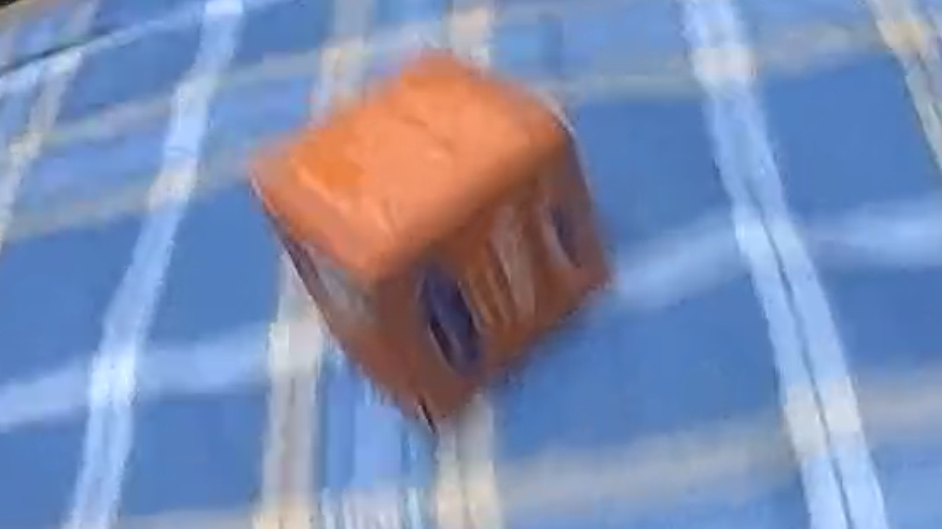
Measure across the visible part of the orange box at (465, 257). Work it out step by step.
True size ~ 6.0 cm
Edges: (364, 92), (525, 355)
Apparent size = sqrt((525 - 364)**2 + (355 - 92)**2) = 308 px
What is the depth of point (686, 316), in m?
0.21
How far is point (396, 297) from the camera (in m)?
0.18
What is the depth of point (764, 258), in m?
0.21
